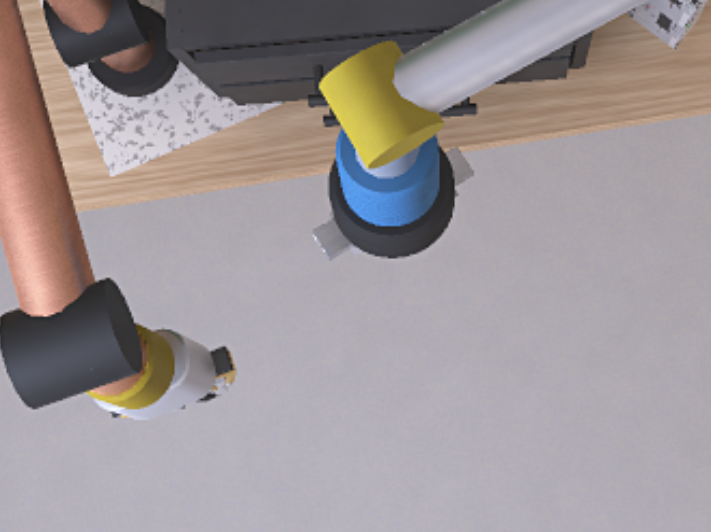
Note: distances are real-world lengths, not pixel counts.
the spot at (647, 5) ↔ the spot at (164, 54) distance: 0.46 metres
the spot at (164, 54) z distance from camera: 1.47 metres
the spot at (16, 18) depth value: 1.02 metres
